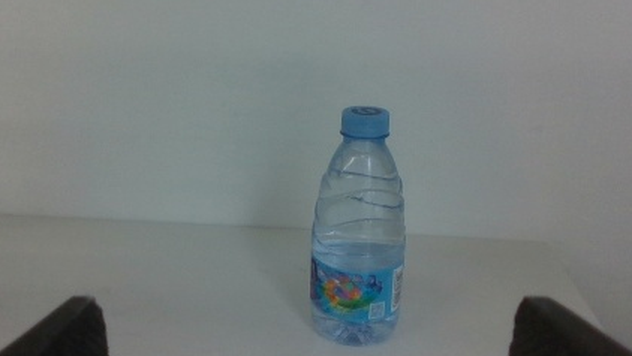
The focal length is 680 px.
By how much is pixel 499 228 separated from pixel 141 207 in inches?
14.00

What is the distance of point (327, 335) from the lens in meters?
0.493

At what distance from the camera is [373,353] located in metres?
0.487

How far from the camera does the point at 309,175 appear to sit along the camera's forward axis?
26.07 inches

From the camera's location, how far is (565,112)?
0.632 meters

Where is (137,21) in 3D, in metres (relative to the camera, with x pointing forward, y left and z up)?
(0.613, 0.165, 0.144)

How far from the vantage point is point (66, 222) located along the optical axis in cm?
66.7

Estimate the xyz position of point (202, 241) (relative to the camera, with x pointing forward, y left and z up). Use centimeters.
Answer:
(64.1, 10.7, -6.1)

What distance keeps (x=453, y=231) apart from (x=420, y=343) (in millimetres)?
197

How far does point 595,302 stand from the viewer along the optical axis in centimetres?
69.9

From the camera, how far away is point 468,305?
21.97 inches

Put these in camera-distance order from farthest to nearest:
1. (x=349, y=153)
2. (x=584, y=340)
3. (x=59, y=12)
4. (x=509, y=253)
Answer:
(x=509, y=253)
(x=59, y=12)
(x=349, y=153)
(x=584, y=340)

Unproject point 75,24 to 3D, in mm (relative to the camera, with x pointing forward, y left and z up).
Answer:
(616, 223, 142)

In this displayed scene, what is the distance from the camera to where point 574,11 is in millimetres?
600

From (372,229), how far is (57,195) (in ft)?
1.216

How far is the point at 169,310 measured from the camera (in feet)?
1.718

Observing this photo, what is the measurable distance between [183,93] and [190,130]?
0.037 meters

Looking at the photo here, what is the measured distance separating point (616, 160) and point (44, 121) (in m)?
0.544

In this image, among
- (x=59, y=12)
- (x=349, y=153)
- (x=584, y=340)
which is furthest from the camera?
(x=59, y=12)

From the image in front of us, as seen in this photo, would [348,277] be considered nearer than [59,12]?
Yes

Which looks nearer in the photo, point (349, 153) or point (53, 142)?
point (349, 153)

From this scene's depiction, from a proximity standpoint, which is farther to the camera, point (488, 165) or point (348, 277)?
point (488, 165)

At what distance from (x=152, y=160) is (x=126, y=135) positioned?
3.5cm
